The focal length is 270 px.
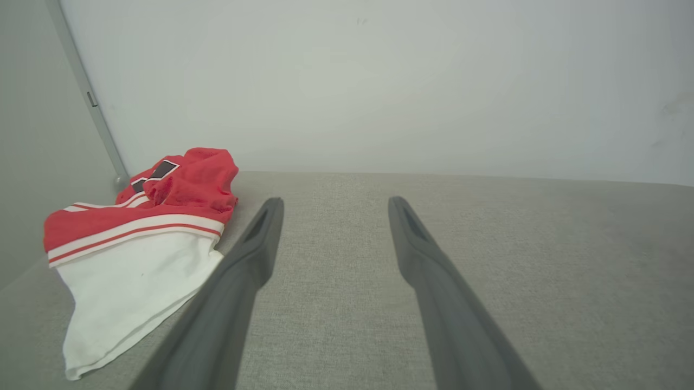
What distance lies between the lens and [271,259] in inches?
3.38

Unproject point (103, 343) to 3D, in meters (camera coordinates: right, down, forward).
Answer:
(-0.193, 0.125, 0.198)

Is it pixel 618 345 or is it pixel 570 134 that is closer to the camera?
pixel 618 345

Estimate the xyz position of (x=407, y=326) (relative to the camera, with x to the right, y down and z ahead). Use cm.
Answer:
(5.0, 11.4, 21.3)

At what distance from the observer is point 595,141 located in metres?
0.619

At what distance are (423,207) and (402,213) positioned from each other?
0.286 m

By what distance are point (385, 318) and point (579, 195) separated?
1.295 ft

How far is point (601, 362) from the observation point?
18.6 cm

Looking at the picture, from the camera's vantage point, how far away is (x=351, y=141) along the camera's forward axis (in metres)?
0.656

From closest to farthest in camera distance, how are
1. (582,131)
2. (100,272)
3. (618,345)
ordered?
1. (618,345)
2. (100,272)
3. (582,131)

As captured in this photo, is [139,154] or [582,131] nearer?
[582,131]

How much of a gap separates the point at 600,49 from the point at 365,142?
54.3cm

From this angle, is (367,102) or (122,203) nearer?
(122,203)

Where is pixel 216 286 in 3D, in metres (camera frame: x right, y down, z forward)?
(-0.033, 0.025, 0.067)

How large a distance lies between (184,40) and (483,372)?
29.13 inches

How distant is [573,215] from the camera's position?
0.348 m

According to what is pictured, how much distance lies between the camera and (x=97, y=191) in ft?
2.138

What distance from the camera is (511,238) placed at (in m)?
0.303

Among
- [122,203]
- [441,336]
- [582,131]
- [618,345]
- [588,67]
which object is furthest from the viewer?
[582,131]

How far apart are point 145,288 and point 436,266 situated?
10.62 inches

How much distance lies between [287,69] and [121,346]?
554mm

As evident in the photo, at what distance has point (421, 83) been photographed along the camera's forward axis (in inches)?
23.03

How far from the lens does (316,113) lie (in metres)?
0.630
